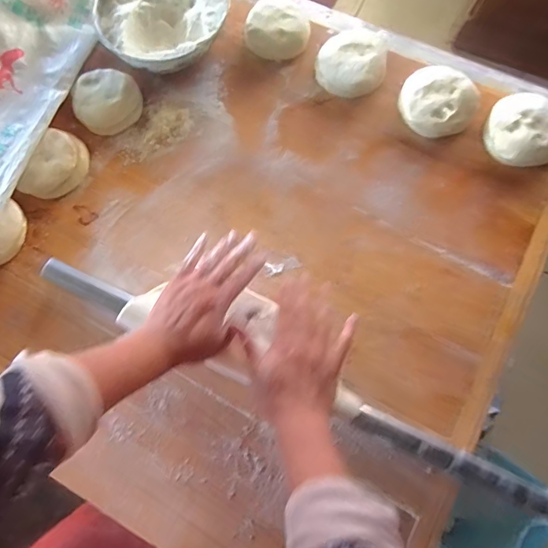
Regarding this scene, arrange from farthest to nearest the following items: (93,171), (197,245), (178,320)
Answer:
(93,171) > (197,245) > (178,320)

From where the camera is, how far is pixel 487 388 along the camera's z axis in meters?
0.599

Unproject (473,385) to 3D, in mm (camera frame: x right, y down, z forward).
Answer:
(241, 136, 597)

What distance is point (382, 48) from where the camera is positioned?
676mm

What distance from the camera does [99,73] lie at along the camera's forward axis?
25.69 inches

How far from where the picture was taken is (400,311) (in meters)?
0.619

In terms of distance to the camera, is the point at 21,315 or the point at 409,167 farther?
the point at 409,167

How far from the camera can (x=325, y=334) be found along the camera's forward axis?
544 millimetres

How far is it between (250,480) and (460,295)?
0.354m

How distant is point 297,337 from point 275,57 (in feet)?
1.446

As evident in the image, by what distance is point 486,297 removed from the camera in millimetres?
619

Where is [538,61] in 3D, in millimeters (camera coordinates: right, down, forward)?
(892, -729, 1645)

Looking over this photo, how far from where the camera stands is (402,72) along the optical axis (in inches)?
27.27

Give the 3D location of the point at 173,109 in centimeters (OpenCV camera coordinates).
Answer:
(-15.5, -25.3, 67.4)

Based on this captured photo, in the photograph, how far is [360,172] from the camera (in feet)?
2.166

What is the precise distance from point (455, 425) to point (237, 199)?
0.395m

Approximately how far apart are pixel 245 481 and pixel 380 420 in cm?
17.3

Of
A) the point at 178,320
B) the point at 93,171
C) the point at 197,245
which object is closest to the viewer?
the point at 178,320

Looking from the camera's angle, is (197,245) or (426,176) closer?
(197,245)

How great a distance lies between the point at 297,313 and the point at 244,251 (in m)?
0.099

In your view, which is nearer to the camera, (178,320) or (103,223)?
(178,320)

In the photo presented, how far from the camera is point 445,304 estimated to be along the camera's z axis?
62.1 cm

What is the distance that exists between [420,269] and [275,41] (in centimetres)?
40.2
